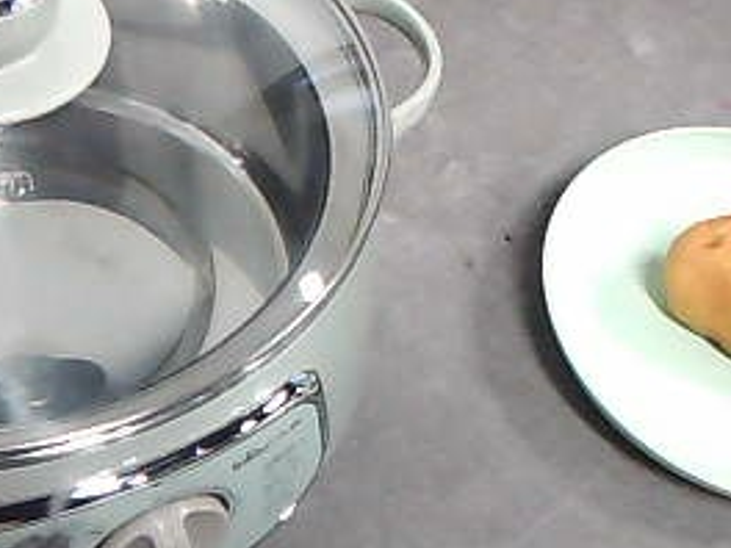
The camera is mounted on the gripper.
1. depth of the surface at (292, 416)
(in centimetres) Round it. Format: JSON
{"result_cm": 38}
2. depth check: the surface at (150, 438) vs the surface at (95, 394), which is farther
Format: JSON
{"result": "surface at (95, 394)"}
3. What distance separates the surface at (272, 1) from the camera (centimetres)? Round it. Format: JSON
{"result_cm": 46}
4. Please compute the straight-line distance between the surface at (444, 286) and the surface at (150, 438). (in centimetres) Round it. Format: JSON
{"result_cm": 23}
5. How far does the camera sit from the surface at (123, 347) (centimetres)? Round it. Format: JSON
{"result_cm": 48}
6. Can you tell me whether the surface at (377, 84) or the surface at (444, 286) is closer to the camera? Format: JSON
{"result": "surface at (377, 84)"}
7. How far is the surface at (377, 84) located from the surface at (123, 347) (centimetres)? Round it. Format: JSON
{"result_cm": 14}
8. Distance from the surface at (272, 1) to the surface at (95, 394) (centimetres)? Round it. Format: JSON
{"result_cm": 15}
